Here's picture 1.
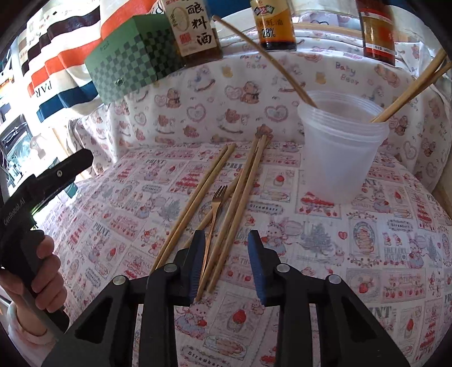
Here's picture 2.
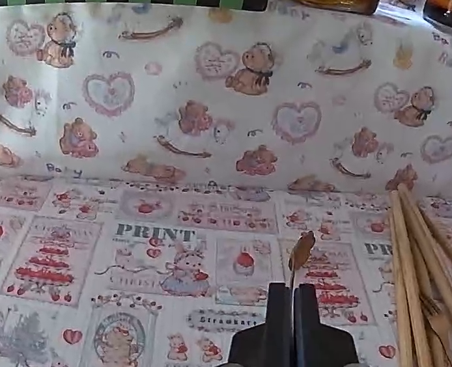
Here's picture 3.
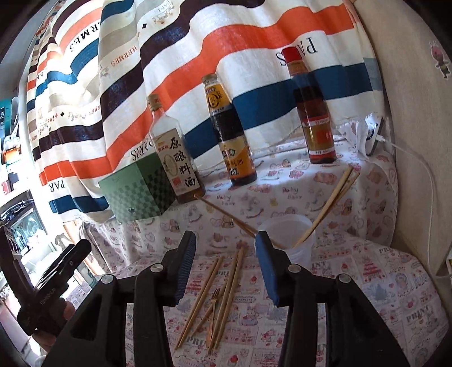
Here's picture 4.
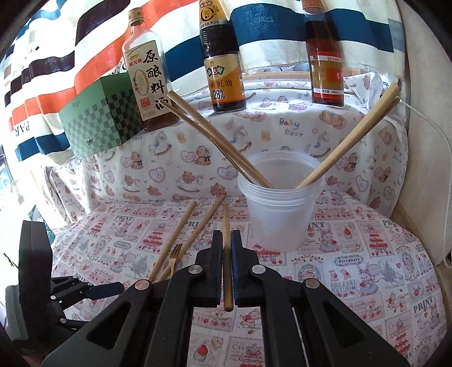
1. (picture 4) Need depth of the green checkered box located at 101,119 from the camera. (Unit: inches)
8.9
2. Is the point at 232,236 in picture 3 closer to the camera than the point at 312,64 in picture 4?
No.
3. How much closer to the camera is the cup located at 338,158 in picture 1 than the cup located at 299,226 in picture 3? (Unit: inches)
5.8
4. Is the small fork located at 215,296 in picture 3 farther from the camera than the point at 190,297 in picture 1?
Yes.
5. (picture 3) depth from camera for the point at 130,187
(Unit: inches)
13.9
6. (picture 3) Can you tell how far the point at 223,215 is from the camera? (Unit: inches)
14.2
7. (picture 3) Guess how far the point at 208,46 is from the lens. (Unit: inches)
9.7
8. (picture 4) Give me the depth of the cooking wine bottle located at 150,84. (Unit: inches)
9.0
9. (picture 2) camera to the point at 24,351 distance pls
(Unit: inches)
7.1
